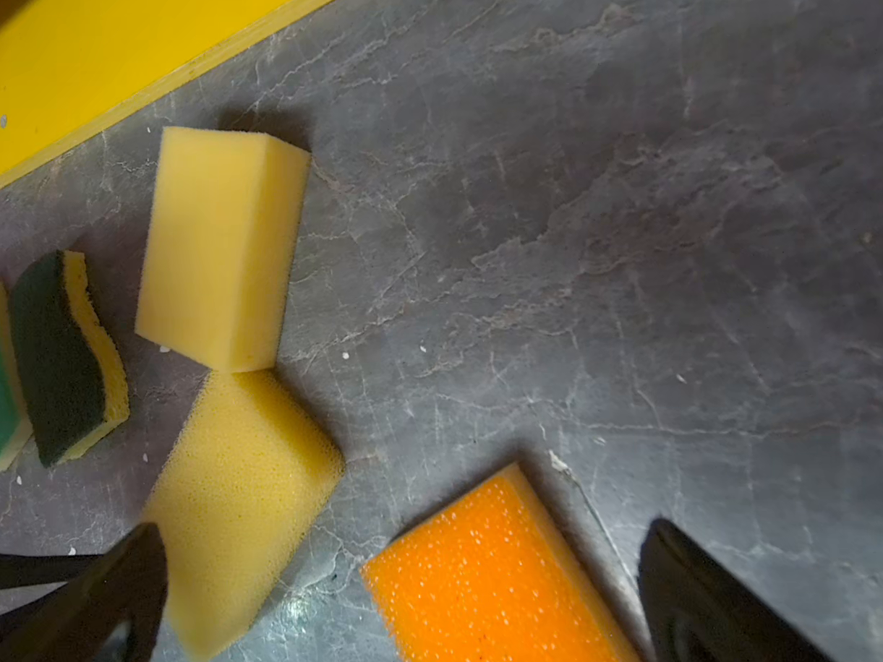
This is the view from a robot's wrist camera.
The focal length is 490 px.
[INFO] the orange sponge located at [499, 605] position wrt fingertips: right 3.3 centimeters, down 7.2 centimeters and forward 3.6 centimeters
